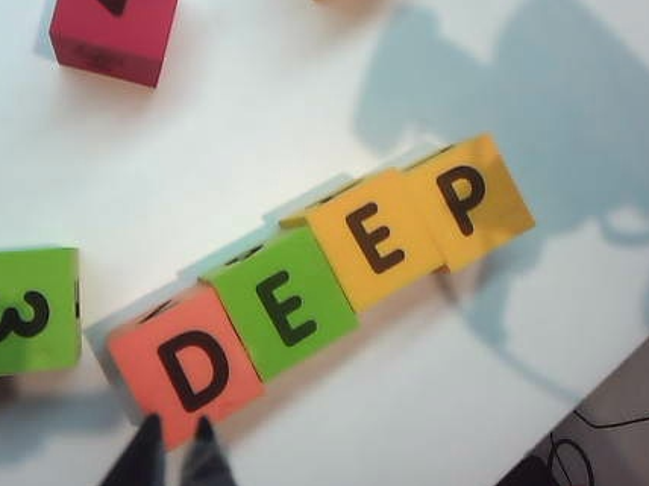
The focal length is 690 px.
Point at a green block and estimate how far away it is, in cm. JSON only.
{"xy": [11, 309], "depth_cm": 27.9}
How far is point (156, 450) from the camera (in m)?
0.09
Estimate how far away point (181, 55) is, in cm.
35.7
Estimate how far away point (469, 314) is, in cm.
37.0
